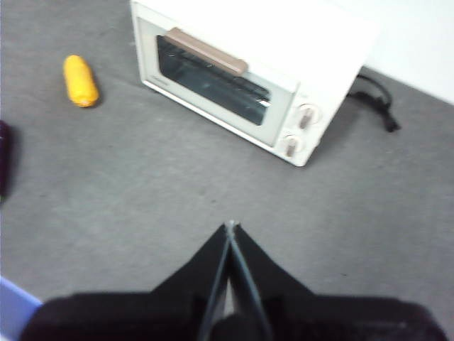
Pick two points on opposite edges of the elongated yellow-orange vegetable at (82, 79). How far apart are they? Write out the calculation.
True size ~ 5.1 cm
Endpoints: (66, 85), (92, 76)
Size in the image = sqrt((92 - 66)**2 + (85 - 76)**2) = 28 px
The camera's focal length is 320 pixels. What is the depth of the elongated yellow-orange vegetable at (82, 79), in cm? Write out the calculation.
Distance = focal length * true size / size in the image = 320 * 5.1 / 28 = 58.3 cm
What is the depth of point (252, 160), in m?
0.61
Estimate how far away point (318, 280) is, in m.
0.51
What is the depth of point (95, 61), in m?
0.69
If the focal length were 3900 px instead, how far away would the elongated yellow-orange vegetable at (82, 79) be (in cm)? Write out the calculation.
Distance = focal length * true size / size in the image = 3900 * 5.1 / 28 = 710.4 cm
